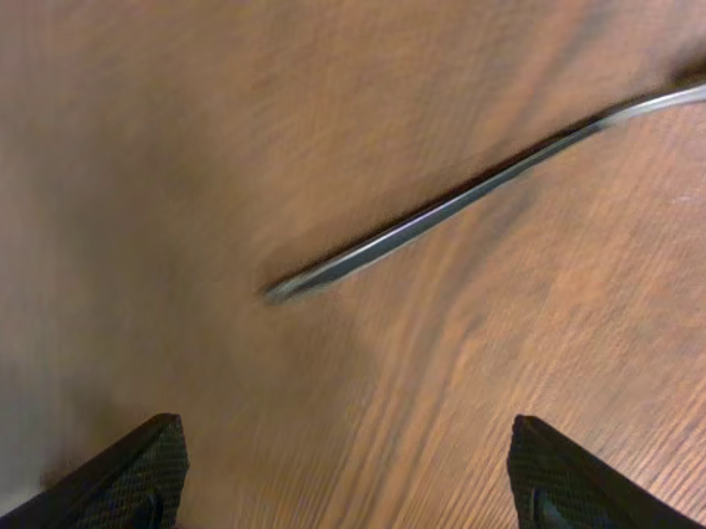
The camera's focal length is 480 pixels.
Operator: Would the surface at (159, 290) be more than 40 cm from the camera in this shot? (Y/N)
Robot: N
Operator: Tell me the distance from the camera to the surface at (653, 309). Answer in cm.
Robot: Depth: 14.5 cm.
Operator: How far from the camera would you say the surface at (150, 495) is, in cm?
Robot: It's about 7.9 cm away.
Operator: i need the depth for the surface at (252, 243)
Answer in cm.
Robot: 17.7 cm, roughly.
